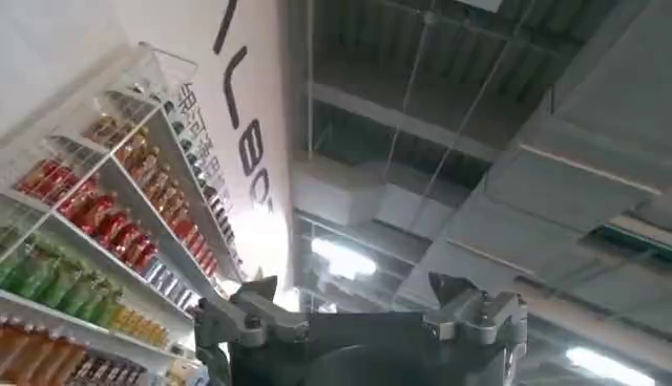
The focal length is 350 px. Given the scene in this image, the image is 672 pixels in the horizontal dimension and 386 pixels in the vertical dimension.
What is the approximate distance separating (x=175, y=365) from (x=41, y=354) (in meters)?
2.389

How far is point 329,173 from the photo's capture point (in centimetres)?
505.3

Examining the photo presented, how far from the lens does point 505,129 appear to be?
10.922 feet

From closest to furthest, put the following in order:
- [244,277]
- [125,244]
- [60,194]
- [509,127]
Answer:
[60,194] < [125,244] < [509,127] < [244,277]

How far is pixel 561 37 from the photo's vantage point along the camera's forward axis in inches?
110.74

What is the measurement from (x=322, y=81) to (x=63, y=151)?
276.7cm

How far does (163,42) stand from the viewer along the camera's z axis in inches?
76.51

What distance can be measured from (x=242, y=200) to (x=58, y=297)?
2509mm

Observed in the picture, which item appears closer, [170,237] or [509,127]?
[170,237]

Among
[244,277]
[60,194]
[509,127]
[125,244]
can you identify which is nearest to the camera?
[60,194]

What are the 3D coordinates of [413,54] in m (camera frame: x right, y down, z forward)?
(0.765, -1.528, 3.631)

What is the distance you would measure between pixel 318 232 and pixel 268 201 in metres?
2.171

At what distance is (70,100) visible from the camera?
1507 mm

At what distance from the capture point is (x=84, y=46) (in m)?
1.502

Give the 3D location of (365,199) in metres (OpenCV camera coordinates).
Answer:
(0.381, -0.001, 5.154)

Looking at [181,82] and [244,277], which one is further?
[244,277]

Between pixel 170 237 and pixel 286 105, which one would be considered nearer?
pixel 170 237

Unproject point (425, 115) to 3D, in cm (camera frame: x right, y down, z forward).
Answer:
(86.1, -84.4, 349.4)

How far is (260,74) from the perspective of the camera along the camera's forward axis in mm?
3237

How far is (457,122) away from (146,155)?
2764 millimetres

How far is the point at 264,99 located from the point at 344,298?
566.7 cm

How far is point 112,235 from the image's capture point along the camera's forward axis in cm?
177.1

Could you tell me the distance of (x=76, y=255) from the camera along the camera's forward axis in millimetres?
1674
